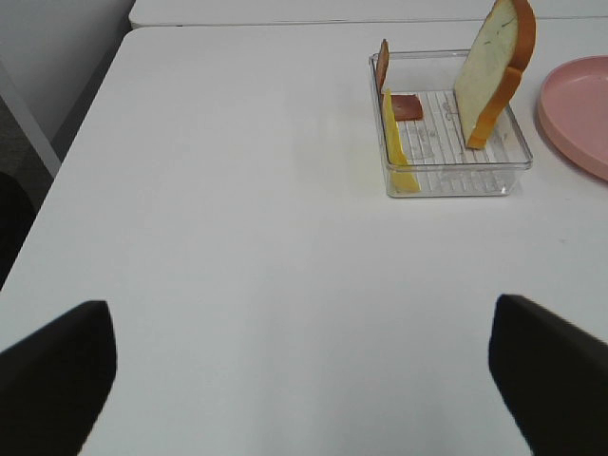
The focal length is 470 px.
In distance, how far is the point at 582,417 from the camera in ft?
0.286

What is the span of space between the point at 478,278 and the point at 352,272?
4.22 inches

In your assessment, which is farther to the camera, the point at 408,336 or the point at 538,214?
the point at 538,214

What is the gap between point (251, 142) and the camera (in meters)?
0.526

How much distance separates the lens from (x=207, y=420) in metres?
0.333

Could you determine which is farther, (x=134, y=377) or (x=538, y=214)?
(x=538, y=214)

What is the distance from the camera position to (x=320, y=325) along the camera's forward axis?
37.8cm

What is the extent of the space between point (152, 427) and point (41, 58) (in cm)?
48.0

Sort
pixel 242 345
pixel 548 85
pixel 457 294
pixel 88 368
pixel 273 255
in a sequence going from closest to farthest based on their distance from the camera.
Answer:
pixel 88 368 → pixel 242 345 → pixel 457 294 → pixel 273 255 → pixel 548 85

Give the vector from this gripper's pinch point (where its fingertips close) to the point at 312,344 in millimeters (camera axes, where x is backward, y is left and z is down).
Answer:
(-247, -8, 76)

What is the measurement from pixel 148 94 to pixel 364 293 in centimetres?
37.4

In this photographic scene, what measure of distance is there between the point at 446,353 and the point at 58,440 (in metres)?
0.317

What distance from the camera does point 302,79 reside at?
0.601 m

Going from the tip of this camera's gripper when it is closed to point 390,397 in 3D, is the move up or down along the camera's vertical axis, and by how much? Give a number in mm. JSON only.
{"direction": "down", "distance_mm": 105}

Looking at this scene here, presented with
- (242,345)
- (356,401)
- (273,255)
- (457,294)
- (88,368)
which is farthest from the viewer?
(273,255)

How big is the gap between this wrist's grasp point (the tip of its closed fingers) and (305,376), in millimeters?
249

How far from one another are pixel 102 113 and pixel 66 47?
143 millimetres

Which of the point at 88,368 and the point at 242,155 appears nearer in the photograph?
the point at 88,368

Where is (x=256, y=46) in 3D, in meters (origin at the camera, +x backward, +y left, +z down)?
(-0.651, 0.063, -0.223)

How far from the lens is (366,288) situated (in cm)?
40.0

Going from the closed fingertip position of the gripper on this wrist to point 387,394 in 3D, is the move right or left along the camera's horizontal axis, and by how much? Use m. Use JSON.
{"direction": "right", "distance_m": 0.061}

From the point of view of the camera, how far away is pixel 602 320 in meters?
0.378

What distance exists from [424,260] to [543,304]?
0.100 metres

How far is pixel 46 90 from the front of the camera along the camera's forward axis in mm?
608

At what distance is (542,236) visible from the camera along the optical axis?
1.425 feet

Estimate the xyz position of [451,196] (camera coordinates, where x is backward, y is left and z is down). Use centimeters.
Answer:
(-46.7, -14.8, -1.1)

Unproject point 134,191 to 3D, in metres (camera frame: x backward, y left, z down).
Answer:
(-0.479, 0.171, -0.016)
